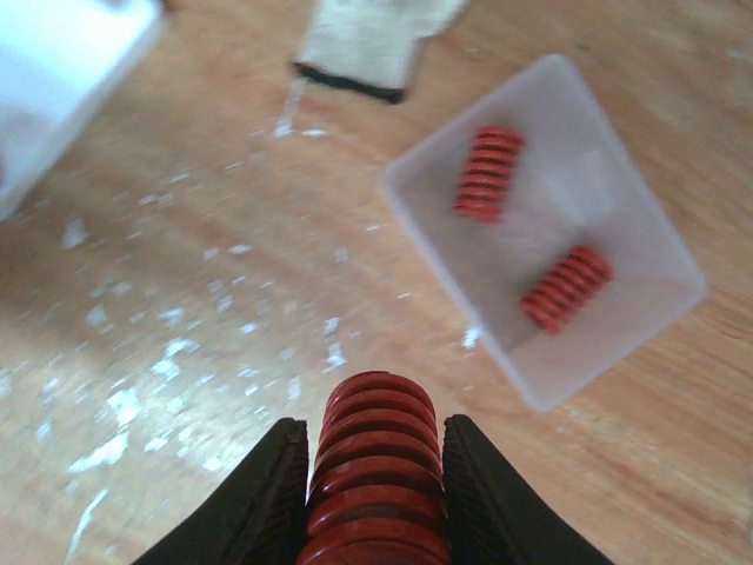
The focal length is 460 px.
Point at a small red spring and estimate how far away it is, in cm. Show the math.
Pixel: (492, 158)
Edges: (473, 219), (503, 128)
Size in the image = sqrt((503 - 473)^2 + (219 - 128)^2) = 96 px
Physical size: about 5.4 cm
Depth = focal length * physical size / size in the image = 460 * 5.4 / 96 = 25.9 cm
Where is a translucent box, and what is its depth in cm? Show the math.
Pixel: (579, 191)
Edges: (465, 111), (630, 352)
Size in the image = sqrt((630 - 465)^2 + (352 - 111)^2) = 292 px
Physical size: about 16.8 cm
Depth = focal length * physical size / size in the image = 460 * 16.8 / 292 = 26.5 cm
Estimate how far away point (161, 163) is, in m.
0.277
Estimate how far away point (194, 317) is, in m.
0.284
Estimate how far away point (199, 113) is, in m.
0.276
